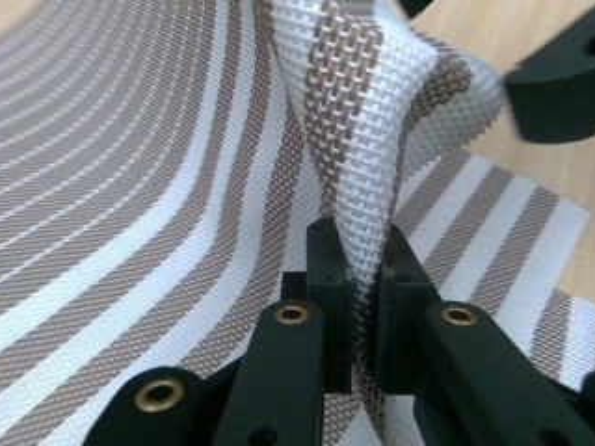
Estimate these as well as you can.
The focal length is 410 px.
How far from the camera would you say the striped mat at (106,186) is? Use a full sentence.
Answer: The z-distance from the camera to the striped mat at (106,186) is 20.9 centimetres.
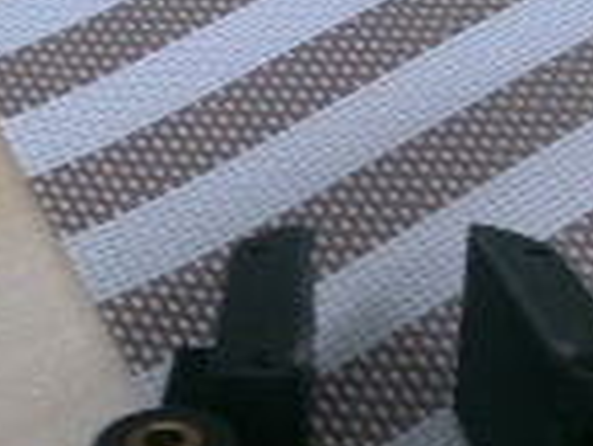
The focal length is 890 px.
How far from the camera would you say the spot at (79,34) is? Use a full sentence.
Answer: The z-distance from the camera to the spot at (79,34) is 14.0 centimetres.
